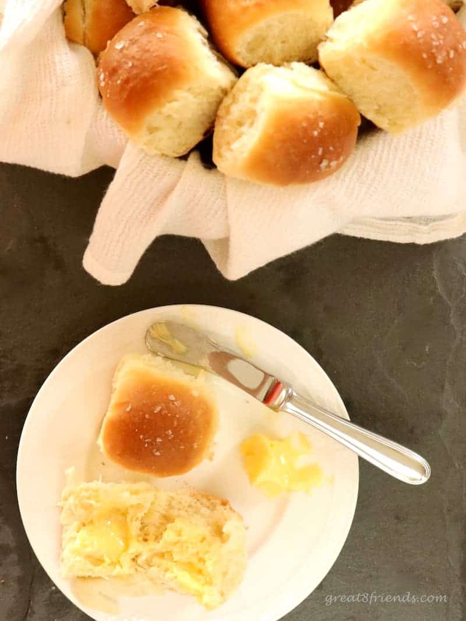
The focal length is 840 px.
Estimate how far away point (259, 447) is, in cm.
48.0
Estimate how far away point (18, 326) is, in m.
0.484
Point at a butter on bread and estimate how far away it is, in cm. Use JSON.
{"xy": [152, 538], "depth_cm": 47.8}
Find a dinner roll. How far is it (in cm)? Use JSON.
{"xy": [163, 81], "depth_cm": 36.4}
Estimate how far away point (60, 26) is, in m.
0.387
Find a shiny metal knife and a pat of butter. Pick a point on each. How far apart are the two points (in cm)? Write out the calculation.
Shiny metal knife: pixel (282, 398), depth ~ 47.2 cm
Pat of butter: pixel (279, 464), depth ~ 48.2 cm
Difference in the image plane ~ 3.9 cm
Depth difference = 48.2 - 47.2 = 1.0 cm
Total distance = sqrt(difference in the image plane**2 + depth difference**2) = sqrt(3.9**2 + 1.0**2) = 4.0 cm
